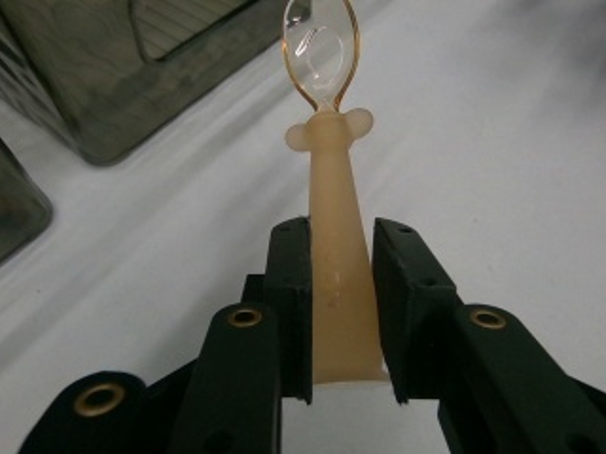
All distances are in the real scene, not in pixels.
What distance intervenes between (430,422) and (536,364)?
3.31 inches

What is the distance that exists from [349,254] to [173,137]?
0.406 ft

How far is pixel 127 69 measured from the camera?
15.0 cm

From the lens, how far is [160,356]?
13.4 centimetres

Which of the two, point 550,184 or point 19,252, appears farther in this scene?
point 550,184

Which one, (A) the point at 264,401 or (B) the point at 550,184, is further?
(B) the point at 550,184

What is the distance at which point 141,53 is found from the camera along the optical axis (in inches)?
5.94

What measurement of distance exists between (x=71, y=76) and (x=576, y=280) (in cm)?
19.8

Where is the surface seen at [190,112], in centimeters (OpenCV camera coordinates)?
(-5.2, -5.3, 18.9)

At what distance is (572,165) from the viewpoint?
0.622 feet

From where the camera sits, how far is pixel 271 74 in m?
0.207

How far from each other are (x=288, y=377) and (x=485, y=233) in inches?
4.85

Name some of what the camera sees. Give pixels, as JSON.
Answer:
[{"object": "beige-handled clear-bowled spoon", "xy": [334, 235]}]

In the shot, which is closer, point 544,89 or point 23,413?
point 23,413

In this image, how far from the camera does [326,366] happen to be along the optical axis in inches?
3.10

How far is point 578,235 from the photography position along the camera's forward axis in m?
0.170

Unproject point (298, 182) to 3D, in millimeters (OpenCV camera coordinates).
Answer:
(-2, -19, 174)

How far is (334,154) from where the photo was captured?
101 mm
